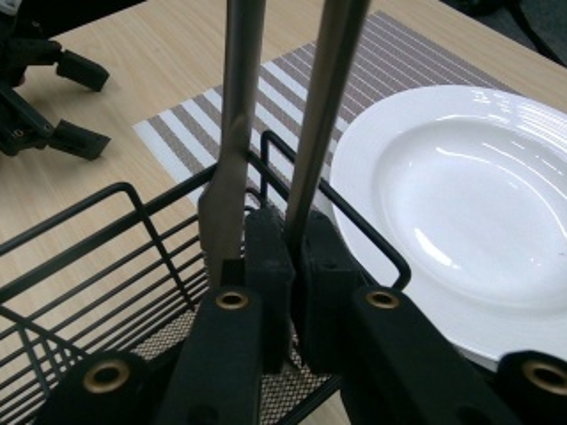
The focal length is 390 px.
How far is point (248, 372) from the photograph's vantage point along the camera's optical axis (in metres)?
0.05

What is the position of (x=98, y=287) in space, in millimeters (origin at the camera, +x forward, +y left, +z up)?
(243, 122, -50)

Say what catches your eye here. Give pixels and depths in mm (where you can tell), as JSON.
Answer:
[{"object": "slim metal utensil handle", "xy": [323, 107]}, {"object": "black wire caddy", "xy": [7, 266]}, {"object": "white plate", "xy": [495, 204], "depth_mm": 288}]

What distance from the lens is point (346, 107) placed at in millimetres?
346

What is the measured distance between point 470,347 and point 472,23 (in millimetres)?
364

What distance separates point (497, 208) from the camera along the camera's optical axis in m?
0.29

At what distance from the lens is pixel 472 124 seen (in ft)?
1.00

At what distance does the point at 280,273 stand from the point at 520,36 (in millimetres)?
1775

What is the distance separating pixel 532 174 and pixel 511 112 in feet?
0.16

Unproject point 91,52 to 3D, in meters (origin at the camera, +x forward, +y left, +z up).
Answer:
(0.375, 0.196, 0.164)

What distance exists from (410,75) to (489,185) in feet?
0.45

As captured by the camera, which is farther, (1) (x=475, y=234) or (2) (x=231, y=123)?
(1) (x=475, y=234)

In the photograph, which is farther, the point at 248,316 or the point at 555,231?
the point at 555,231

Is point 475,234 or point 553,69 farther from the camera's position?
point 553,69

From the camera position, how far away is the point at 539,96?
0.37 meters

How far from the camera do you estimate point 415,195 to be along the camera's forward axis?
0.29 metres

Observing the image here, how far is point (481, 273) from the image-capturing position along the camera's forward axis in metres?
0.26

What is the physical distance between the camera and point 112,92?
13.55 inches
